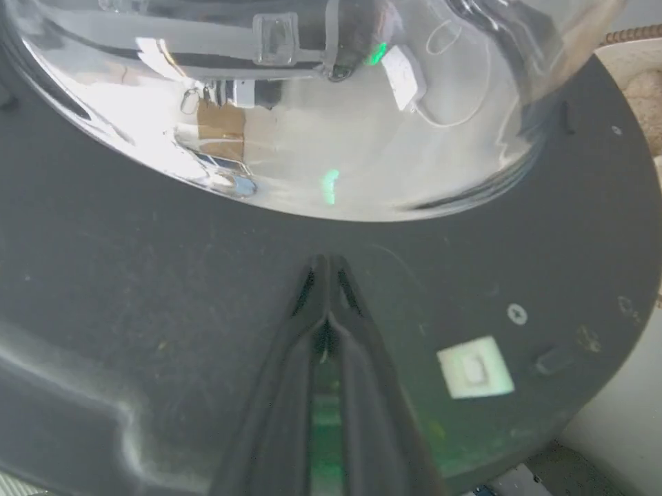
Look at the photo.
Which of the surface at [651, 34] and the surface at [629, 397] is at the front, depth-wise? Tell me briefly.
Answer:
Going with the surface at [651, 34].
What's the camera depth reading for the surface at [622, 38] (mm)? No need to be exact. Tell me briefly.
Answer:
330 mm, roughly.
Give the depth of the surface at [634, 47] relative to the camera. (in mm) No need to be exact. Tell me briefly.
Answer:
Looks like 339 mm.
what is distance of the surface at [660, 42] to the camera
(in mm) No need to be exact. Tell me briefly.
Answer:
Approximately 320 mm.
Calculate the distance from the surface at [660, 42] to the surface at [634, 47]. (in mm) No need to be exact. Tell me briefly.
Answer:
The distance is about 23 mm.
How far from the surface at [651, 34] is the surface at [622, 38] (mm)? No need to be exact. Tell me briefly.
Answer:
The distance is about 25 mm.
